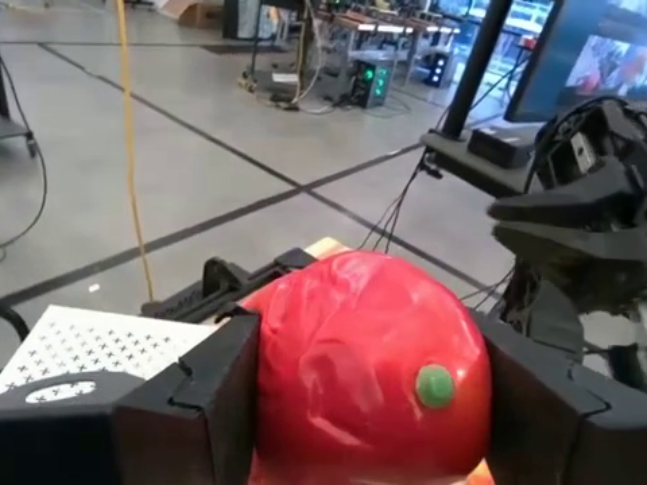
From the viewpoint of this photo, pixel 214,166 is 2.96 meters away.
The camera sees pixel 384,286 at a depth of 0.09 meters.
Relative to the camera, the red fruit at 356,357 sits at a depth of 0.08 meters.
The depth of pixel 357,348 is 0.08 meters.
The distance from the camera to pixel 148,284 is 1.87 meters.
